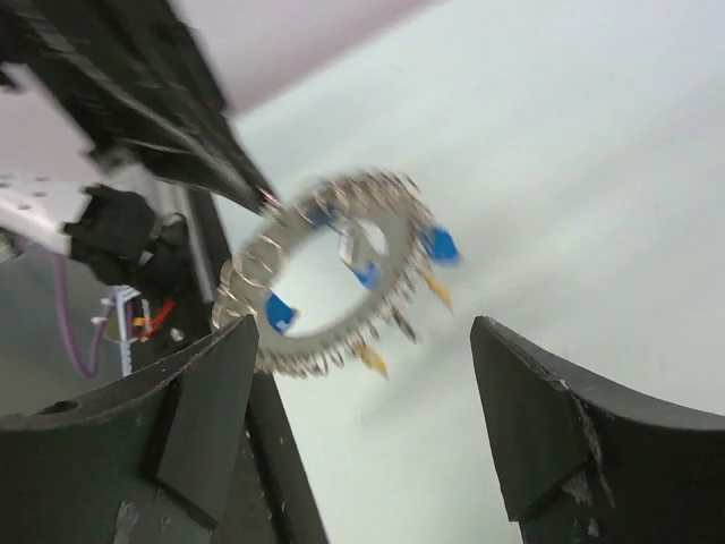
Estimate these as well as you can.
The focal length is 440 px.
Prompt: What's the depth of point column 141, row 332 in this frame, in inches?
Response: 21.1 in

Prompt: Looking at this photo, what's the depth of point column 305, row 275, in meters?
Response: 0.506 m

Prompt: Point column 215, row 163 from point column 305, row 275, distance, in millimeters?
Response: 311 mm

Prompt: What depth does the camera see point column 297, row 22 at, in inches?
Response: 26.8 in

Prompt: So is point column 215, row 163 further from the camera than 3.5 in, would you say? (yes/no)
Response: yes

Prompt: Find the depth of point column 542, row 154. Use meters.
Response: 0.483 m

